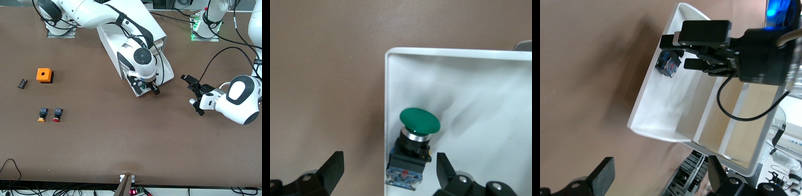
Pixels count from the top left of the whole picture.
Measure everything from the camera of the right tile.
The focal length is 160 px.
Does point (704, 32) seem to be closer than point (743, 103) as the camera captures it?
Yes

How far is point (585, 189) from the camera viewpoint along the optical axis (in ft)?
0.324

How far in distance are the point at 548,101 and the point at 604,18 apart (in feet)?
0.553

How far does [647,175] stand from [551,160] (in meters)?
0.356

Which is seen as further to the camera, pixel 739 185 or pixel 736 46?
pixel 736 46

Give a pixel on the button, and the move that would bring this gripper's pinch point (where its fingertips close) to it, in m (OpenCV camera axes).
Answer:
(669,66), offset (0.004, -0.127, 0.142)

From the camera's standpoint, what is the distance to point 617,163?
0.427 meters

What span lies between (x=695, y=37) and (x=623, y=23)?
0.544 ft

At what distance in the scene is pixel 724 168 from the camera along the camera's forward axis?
34.8cm

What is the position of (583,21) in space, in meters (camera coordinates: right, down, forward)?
(-0.143, -0.126, 0.252)

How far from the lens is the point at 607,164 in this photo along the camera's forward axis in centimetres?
13.3

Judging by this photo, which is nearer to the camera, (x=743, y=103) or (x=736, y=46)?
(x=736, y=46)

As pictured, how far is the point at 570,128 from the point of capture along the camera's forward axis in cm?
29.3

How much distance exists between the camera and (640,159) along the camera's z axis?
50.5cm

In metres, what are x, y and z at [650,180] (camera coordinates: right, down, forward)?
(-0.083, 0.311, 0.606)

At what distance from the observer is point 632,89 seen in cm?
38.2

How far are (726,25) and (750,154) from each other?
26.4cm

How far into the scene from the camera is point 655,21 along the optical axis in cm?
37.0
